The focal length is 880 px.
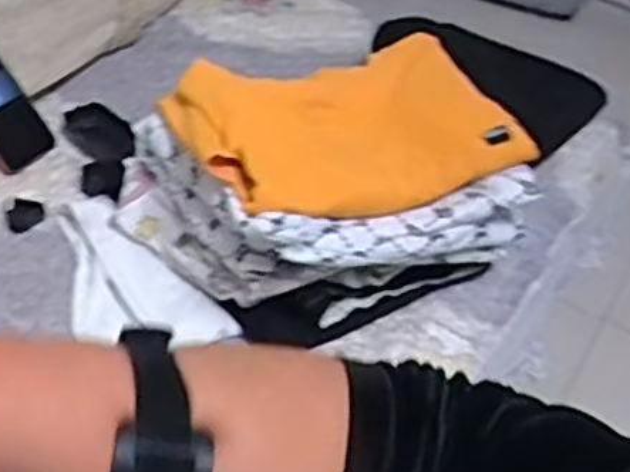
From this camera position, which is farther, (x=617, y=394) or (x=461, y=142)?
(x=617, y=394)

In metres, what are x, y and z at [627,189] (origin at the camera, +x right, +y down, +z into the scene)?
(0.395, -0.059, 1.135)

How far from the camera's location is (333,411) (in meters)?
0.329

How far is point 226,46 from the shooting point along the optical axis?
1051 mm

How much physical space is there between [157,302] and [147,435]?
426mm

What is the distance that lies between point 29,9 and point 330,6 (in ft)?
1.226

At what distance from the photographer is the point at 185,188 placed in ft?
2.412

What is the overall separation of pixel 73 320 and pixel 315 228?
0.217m

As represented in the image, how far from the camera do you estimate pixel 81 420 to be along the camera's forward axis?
0.291m

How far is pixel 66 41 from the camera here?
935 mm

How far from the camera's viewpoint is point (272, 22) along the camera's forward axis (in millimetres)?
1079

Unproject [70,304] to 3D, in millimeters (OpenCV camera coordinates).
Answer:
(-202, 57, 720)

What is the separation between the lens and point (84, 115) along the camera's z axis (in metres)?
0.901

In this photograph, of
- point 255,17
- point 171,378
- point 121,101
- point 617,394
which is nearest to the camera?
point 171,378

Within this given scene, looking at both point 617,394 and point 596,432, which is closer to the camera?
point 596,432

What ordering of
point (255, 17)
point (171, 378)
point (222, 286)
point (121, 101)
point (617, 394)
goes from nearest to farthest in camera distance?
point (171, 378) < point (222, 286) < point (121, 101) < point (255, 17) < point (617, 394)

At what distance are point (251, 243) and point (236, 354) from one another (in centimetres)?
33.2

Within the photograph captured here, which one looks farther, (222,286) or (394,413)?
(222,286)

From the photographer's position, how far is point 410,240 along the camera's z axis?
700 mm

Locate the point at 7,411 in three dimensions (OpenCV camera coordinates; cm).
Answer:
(-10.0, 5.7, 28.2)

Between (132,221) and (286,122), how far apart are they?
16.2cm

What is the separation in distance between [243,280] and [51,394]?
1.300 feet

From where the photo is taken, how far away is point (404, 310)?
75.6 cm
